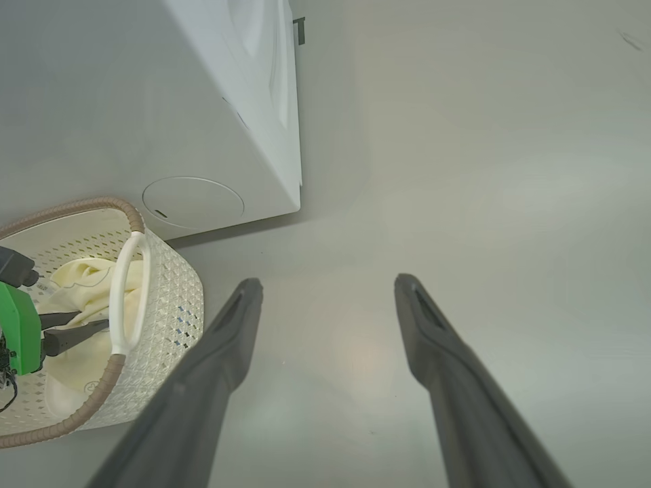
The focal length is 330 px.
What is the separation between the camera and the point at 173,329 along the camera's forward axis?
34.0 centimetres

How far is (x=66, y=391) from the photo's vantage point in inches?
17.11

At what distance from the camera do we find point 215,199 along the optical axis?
0.394 metres

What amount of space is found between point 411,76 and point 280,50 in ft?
0.667

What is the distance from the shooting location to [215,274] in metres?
0.463

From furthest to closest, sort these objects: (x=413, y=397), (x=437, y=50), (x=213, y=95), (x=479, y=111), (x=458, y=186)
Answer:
(x=437, y=50), (x=479, y=111), (x=458, y=186), (x=413, y=397), (x=213, y=95)

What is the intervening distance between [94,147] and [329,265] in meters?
0.268

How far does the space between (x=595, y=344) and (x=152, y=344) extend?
0.422 m

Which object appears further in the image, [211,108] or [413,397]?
[413,397]

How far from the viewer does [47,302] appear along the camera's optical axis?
0.415 meters

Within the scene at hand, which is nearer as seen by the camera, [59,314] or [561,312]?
[561,312]

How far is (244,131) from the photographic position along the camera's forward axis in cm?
31.1

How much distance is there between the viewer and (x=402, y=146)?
0.480m

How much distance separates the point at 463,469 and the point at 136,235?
1.074 ft

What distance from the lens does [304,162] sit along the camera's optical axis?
513 mm

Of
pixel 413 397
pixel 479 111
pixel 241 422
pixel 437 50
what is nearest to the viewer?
pixel 413 397

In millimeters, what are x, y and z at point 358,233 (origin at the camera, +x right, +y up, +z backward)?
(43, 13, -434)

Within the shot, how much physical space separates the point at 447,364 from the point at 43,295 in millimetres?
554

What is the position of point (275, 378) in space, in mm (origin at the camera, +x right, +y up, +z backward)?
(-57, -155, -378)

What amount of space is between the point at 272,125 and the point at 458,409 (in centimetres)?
37.2

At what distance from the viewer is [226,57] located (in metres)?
0.291

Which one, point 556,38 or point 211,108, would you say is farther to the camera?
point 556,38

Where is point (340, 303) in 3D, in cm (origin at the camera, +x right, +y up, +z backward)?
(1.9, -7.1, -39.8)
